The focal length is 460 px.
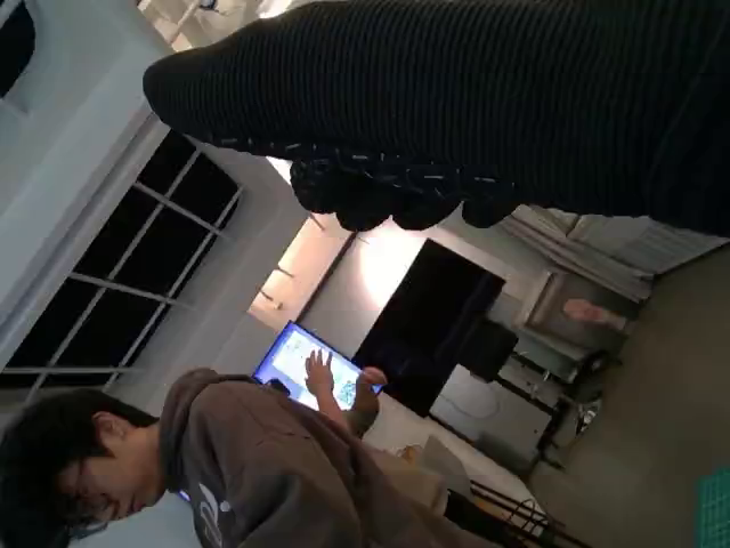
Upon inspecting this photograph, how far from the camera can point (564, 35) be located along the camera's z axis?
68mm

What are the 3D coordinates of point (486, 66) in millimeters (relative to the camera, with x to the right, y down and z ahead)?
(20, -33, 73)

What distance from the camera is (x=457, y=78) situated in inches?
2.95

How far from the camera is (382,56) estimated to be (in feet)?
0.259

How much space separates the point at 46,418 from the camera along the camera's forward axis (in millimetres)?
640

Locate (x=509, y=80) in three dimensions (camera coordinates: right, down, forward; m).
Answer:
(0.023, -0.030, 0.072)

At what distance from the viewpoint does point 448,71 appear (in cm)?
7.5

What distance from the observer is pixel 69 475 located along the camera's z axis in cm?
62.8

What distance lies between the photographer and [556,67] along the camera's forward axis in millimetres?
69

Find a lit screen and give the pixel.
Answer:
[294,354]

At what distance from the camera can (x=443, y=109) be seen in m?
0.077

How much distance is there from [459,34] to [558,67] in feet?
0.056
